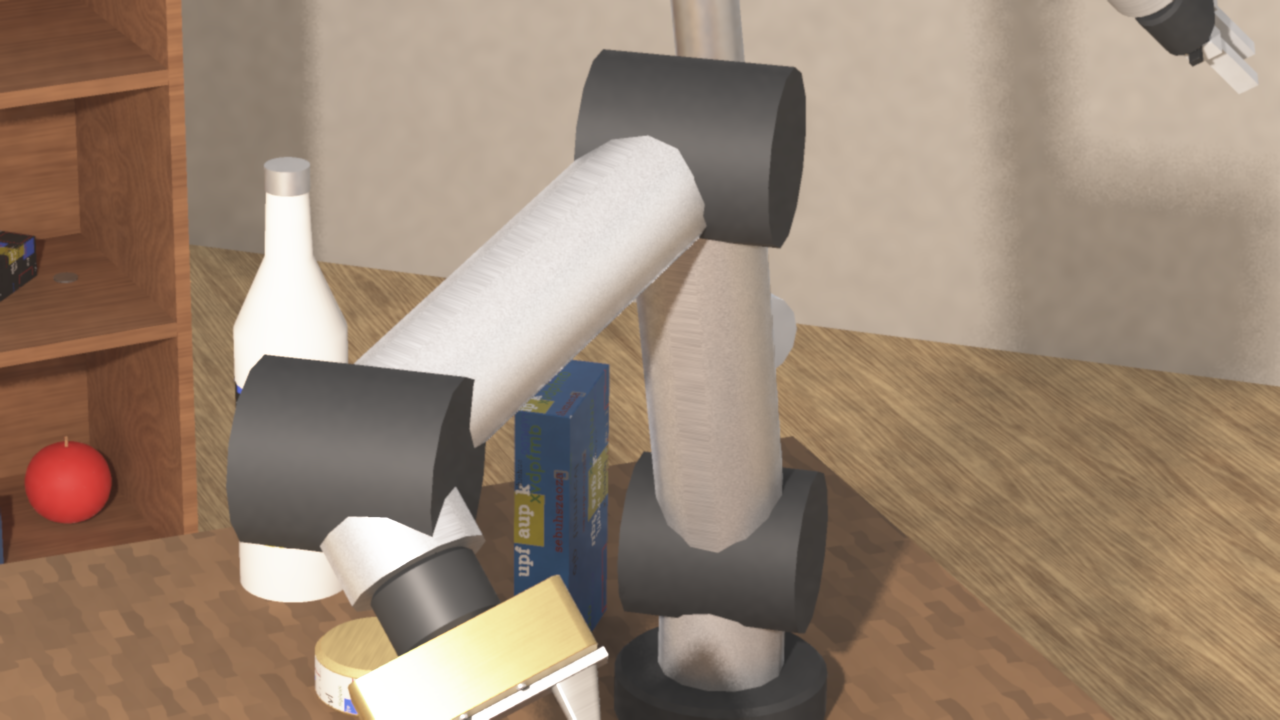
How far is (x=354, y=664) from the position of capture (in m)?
2.424

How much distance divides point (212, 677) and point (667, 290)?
1.544ft

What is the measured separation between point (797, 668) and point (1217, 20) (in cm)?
68.9

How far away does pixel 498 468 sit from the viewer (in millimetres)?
4468

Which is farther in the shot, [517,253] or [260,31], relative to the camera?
[260,31]

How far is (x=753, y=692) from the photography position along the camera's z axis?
94.39 inches

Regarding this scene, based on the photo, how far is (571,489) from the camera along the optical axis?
2.451 m

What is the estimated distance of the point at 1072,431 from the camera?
180.85 inches

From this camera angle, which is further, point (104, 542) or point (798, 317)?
point (798, 317)

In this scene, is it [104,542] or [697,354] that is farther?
[104,542]

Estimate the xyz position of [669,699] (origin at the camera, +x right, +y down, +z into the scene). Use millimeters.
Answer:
(18, 213, 2387)

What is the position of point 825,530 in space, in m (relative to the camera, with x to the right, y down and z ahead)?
(0.118, 0.109, 2.432)

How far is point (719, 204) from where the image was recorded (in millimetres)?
2136

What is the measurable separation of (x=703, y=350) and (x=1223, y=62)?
743mm

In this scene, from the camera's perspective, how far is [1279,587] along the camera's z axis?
4.207 m

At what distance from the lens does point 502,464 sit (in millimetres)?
4478

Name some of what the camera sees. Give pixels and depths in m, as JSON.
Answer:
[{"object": "box", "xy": [564, 486], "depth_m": 2.446}]

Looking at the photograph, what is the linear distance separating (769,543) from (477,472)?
1.080ft
